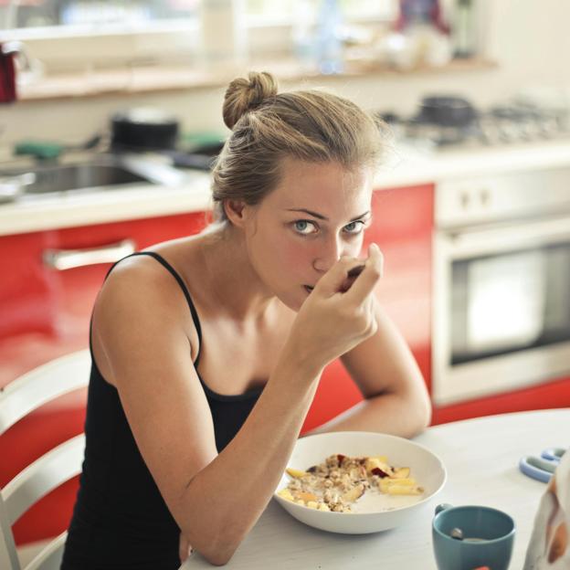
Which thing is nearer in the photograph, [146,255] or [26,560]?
[146,255]

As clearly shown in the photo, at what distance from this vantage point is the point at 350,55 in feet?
9.27

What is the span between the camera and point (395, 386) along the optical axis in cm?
136

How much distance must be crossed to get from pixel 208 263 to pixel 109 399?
9.5 inches

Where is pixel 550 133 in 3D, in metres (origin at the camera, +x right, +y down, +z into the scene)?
(0.75, -0.43, 2.53)

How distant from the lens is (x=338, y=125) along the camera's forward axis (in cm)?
117

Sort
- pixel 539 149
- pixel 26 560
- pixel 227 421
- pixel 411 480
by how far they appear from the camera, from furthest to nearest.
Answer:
pixel 539 149
pixel 26 560
pixel 227 421
pixel 411 480

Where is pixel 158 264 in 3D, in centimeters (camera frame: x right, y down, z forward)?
(-18, -3, 123)

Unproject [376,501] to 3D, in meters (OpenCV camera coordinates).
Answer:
(0.11, 0.26, 1.06)

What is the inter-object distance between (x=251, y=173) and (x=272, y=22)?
1.82 m

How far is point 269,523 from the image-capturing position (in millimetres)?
1037

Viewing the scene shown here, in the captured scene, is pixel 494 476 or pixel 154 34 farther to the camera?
pixel 154 34

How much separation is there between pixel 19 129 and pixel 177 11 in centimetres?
66

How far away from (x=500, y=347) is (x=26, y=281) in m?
1.33

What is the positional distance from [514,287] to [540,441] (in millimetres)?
1347

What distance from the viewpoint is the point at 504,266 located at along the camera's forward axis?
2457 mm

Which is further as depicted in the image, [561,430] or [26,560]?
[26,560]

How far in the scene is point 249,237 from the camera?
122 cm

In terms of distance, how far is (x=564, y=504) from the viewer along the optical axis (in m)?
0.71

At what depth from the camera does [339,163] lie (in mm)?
1146

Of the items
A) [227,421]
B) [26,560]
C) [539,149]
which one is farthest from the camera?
[539,149]

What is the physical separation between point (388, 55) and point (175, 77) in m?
0.67

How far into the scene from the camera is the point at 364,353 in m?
1.38
